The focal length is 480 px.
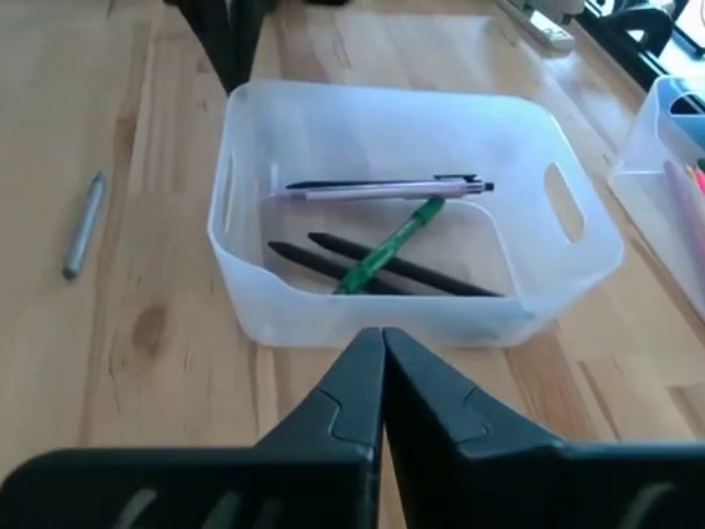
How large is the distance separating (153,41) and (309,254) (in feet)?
0.973

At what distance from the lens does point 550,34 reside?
535 mm

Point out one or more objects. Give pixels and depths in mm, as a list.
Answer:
- pale pen (384, 187): 322 mm

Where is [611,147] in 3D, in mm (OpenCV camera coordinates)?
(230, -104, 427)

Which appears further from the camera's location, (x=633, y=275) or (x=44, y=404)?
(x=633, y=275)

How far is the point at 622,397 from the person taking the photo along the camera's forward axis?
0.269 m

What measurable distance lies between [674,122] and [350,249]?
28.7cm

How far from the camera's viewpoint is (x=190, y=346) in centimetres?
25.3

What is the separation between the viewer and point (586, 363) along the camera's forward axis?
280 millimetres

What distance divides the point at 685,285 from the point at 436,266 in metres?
0.175

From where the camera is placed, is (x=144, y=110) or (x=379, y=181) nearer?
(x=379, y=181)

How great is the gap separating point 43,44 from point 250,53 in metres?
0.255

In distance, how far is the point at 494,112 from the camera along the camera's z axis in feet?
0.985

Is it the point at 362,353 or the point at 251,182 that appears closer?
the point at 362,353

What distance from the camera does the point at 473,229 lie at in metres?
0.338

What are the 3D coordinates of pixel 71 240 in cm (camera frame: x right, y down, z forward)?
(-17.3, -1.5, 28.6)

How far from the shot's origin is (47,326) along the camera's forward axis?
0.248 m

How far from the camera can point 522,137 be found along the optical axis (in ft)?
1.013
